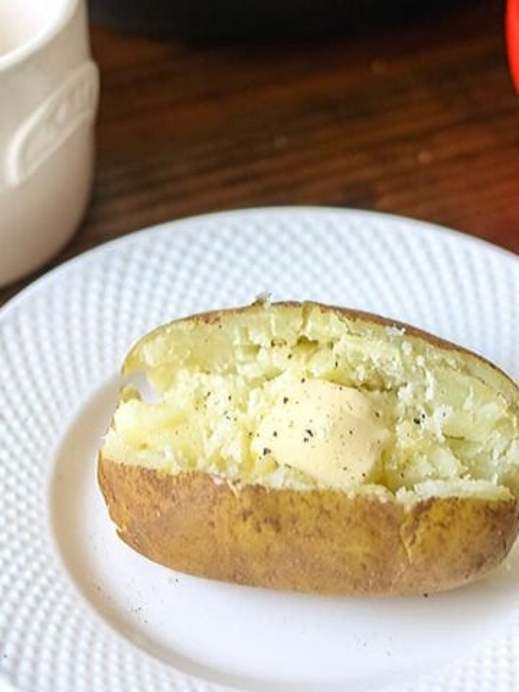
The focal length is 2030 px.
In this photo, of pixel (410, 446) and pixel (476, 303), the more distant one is pixel (476, 303).
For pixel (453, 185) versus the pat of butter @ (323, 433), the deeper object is pixel (453, 185).
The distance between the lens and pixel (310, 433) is fifty-five centimetres.
